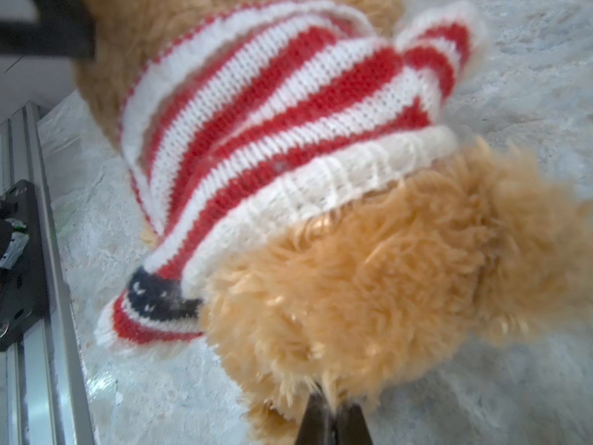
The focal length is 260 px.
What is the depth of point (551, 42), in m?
0.188
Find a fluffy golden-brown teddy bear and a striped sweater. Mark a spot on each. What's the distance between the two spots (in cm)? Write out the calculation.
Fluffy golden-brown teddy bear: at (354, 241), depth ~ 7.4 cm
Striped sweater: at (283, 110), depth ~ 7.9 cm
Offset across the image ~ 4.3 cm
Depth offset = 7.9 - 7.4 = 0.5 cm
Straight-line distance = sqrt(offset across the image**2 + depth offset**2) = sqrt(4.3**2 + 0.5**2) = 4.3 cm
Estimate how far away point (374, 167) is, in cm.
7.2
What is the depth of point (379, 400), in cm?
13.9
